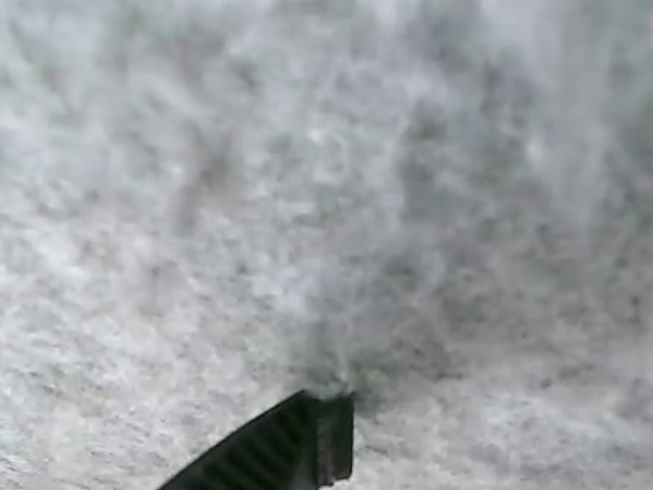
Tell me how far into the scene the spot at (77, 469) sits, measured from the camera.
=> 7.3 inches
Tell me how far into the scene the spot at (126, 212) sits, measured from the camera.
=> 3.9 inches
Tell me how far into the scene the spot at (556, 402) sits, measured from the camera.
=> 4.3 inches
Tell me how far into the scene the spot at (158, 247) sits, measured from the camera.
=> 4.1 inches
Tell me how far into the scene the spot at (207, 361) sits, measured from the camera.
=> 5.0 inches
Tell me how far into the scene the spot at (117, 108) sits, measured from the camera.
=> 3.4 inches
